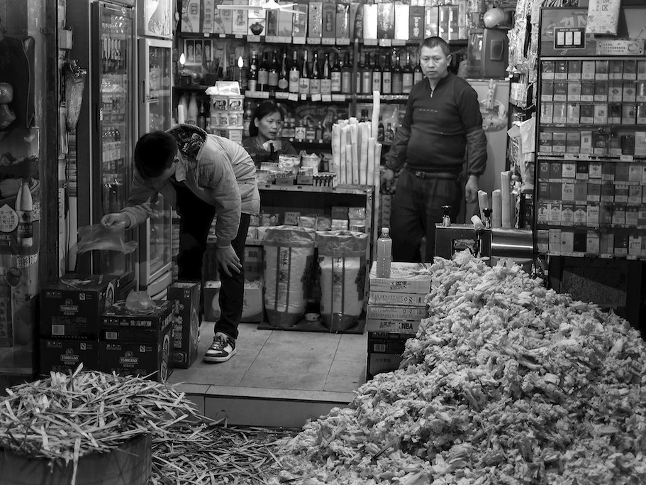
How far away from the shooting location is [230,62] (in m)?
9.42

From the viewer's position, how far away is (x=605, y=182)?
19.7ft

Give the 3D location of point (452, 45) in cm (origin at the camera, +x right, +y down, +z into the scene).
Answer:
(127, -193, 918)

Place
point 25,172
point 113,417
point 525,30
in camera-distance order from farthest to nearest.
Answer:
point 525,30, point 25,172, point 113,417

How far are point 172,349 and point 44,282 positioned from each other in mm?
907

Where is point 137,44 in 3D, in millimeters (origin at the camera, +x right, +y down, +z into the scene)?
(-1360, -1448, 6843)

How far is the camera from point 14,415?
3.81 meters

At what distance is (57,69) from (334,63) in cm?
418

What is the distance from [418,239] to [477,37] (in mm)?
1991

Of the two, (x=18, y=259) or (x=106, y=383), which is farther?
(x=18, y=259)

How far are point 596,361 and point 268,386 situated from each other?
6.77ft

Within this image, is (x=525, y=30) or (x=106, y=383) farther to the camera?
(x=525, y=30)

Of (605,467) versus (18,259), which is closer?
(605,467)

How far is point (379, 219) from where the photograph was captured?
30.0 feet

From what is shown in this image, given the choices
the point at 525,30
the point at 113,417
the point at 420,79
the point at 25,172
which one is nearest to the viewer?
the point at 113,417

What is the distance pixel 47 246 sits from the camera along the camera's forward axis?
223 inches

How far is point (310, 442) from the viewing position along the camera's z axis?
4.80 meters

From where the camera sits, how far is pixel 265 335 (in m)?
6.95

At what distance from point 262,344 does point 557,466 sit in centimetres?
304

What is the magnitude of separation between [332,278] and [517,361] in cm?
281

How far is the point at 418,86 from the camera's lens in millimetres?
8373

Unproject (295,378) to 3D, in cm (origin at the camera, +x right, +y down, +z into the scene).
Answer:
(-17, 85, 584)

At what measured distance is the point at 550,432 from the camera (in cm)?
411
